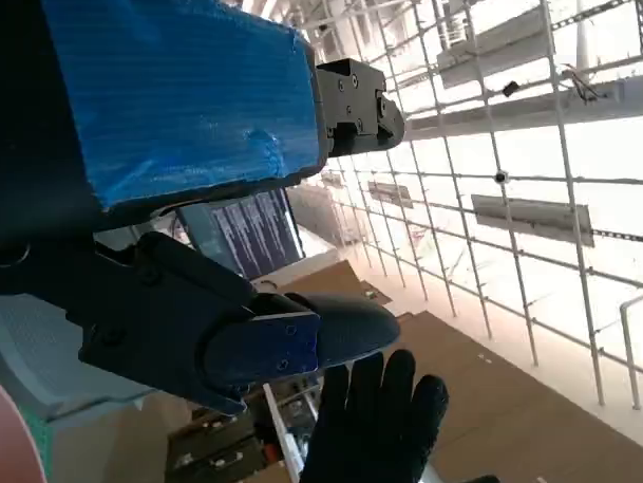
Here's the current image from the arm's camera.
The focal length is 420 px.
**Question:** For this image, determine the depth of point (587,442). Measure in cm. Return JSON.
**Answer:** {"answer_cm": 193.9}

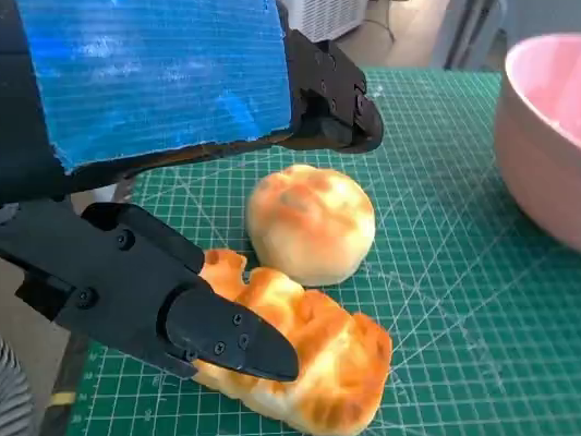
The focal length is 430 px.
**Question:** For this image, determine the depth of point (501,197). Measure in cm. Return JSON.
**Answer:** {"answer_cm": 32.5}

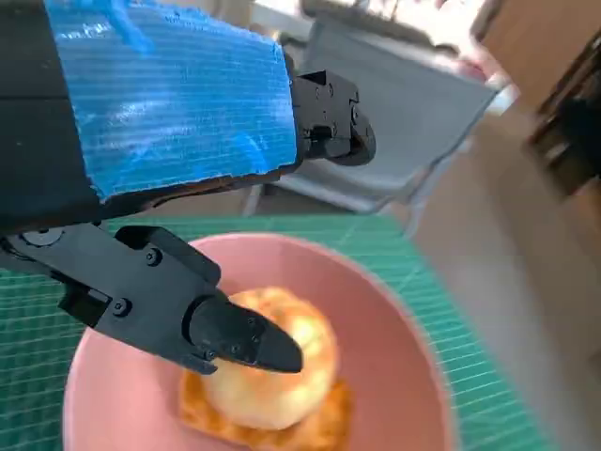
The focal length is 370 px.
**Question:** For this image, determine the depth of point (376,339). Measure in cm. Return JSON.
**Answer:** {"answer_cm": 25.7}

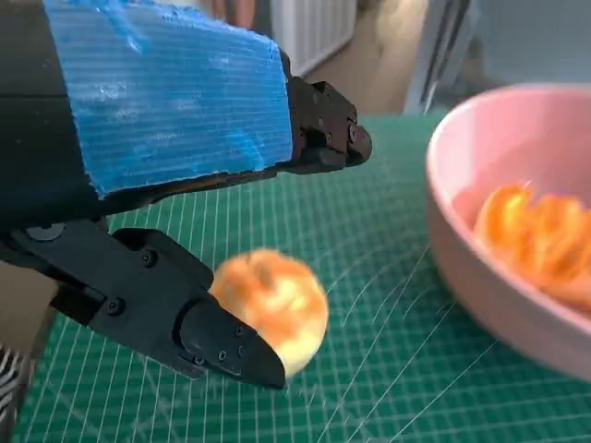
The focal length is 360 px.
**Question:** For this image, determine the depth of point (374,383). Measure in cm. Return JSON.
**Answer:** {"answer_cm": 21.3}

